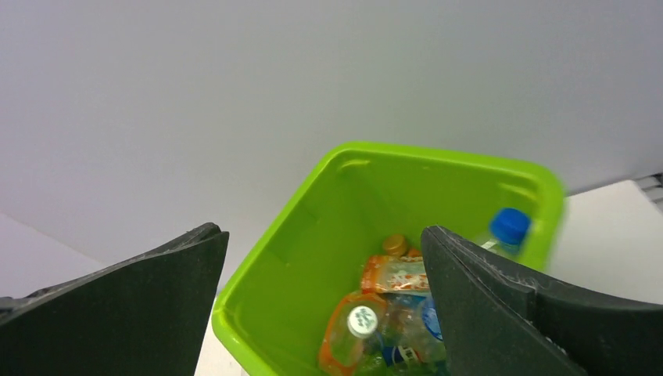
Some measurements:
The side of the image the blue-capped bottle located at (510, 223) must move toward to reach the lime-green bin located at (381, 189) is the left.
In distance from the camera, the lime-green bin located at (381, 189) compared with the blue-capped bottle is farther.
